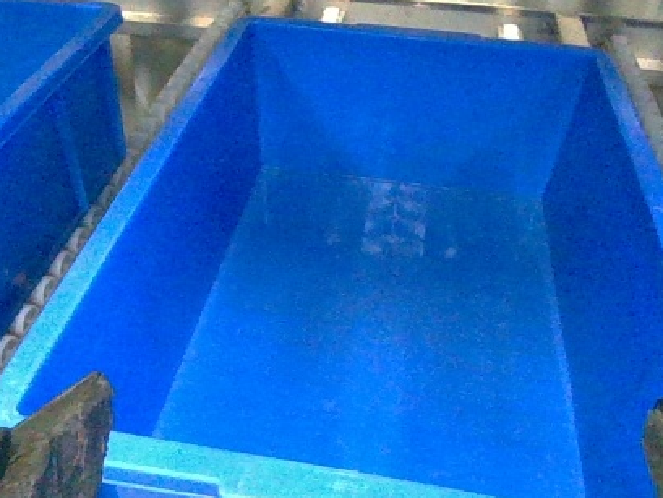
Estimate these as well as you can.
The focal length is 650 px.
In this photo, of the spot at (504, 321) and the deep bin seen at (284, 495), the more distant one is the spot at (504, 321).
The direct distance between the deep bin seen at (284, 495) and the spot at (504, 321) works out to 35.7cm.
Comparing the spot at (59, 411) and the spot at (438, 394), the smaller distance from the camera belongs to the spot at (59, 411).
Looking at the spot at (406, 401) and the spot at (331, 286), what sits nearer the lens is the spot at (406, 401).
